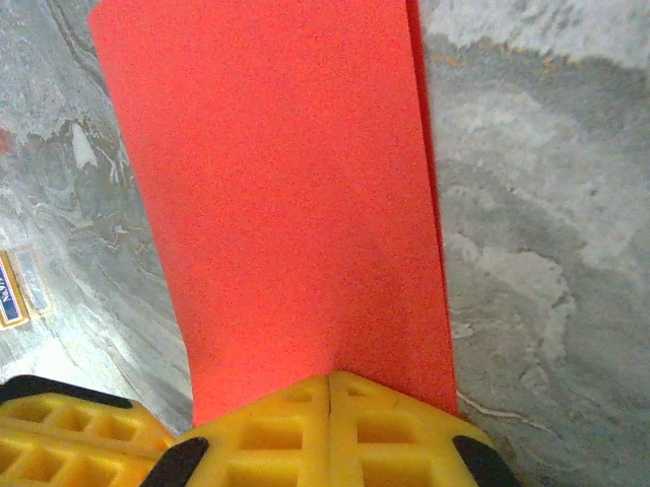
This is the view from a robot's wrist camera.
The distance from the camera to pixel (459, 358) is 71 mm.
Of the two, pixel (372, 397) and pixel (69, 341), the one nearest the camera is pixel (372, 397).
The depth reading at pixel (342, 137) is 74 mm.
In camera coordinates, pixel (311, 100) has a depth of 77 mm.
